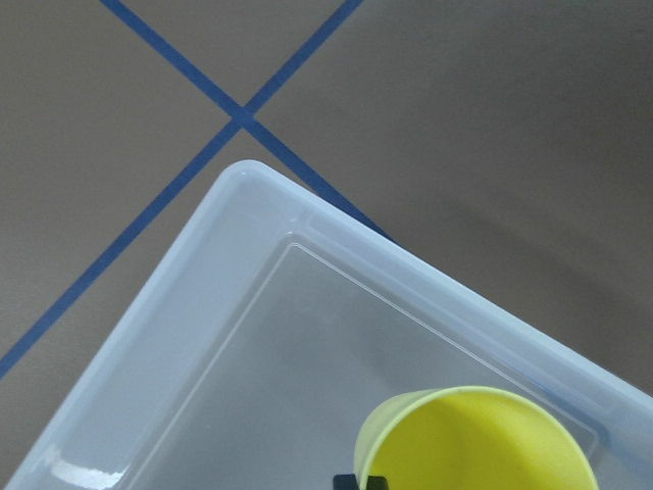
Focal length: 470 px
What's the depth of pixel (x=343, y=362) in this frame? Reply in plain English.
From the viewpoint of this photo, pixel (x=343, y=362) is 28.1cm away.
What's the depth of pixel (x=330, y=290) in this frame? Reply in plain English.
From the viewpoint of this photo, pixel (x=330, y=290) is 28.9cm away.
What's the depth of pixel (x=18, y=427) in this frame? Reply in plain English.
From the viewpoint of this photo, pixel (x=18, y=427) is 29.8cm away.
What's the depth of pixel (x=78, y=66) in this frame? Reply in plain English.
From the viewpoint of this photo, pixel (x=78, y=66) is 34.1cm away.
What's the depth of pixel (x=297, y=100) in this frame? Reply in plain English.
From the viewpoint of this photo, pixel (x=297, y=100) is 31.6cm away.
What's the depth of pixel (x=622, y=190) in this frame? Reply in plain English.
From the viewpoint of this photo, pixel (x=622, y=190) is 28.0cm away.
